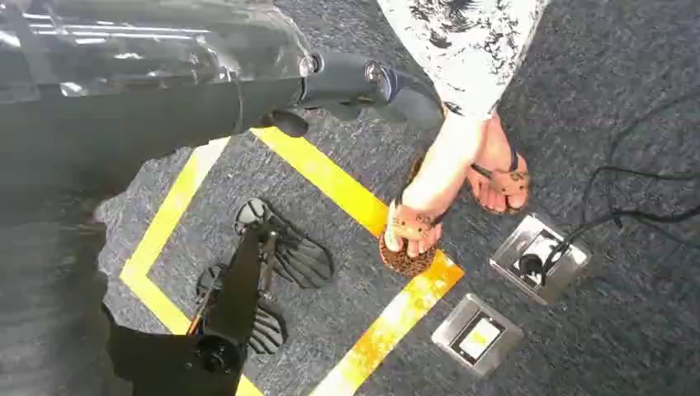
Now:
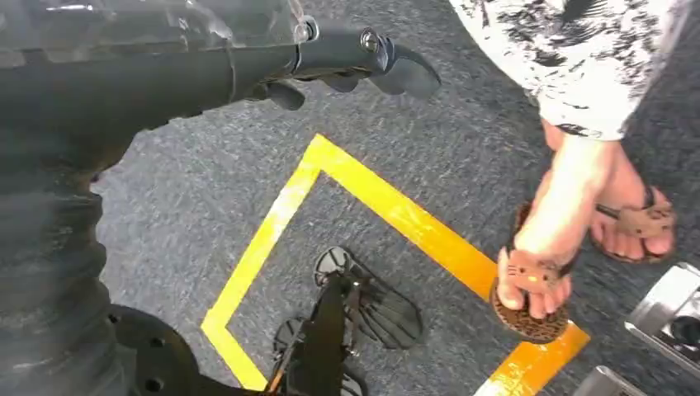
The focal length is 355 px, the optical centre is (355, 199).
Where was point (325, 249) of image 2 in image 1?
[244, 200]
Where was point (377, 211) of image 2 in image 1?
[294, 165]
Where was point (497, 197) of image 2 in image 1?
[400, 156]
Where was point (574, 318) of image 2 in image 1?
[454, 258]
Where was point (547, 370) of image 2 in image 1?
[431, 299]
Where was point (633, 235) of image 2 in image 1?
[500, 192]
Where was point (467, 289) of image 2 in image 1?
[372, 235]
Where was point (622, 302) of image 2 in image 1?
[490, 244]
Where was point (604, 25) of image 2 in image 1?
[479, 20]
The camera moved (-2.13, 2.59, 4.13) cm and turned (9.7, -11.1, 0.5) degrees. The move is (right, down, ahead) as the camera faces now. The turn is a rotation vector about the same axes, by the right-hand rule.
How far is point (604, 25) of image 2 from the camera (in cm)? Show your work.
Same point in image 1: (479, 20)
Lens distortion: small
Corrected for the turn = (479, 20) rotated by (-9.7, 11.1, -0.5) degrees = (549, 77)
Disparity in x = 549 - 604 = -55 px
Pixels from centre = 549 - 355 = 194 px
Depth = (focal length * move right - pixels from centre * move ahead) / disparity = (355 * (-2.13) - 194 * 4.13) / (-55) = (-756.15 - 801.22) / (-55) = -1557.37 / (-55) = 28.3 cm
